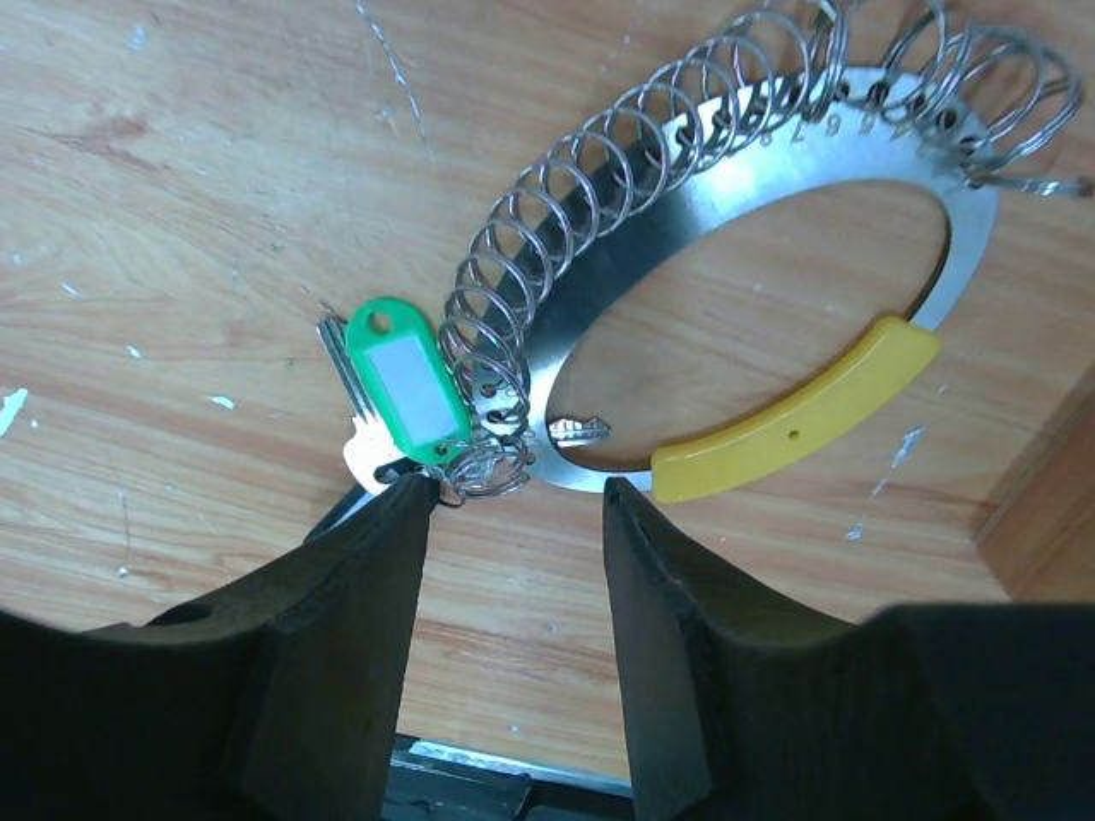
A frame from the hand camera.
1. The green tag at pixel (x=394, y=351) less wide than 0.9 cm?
no
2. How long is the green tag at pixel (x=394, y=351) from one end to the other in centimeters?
4.9 cm end to end.
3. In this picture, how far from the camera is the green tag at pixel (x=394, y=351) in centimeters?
Estimated at 17.3 cm.
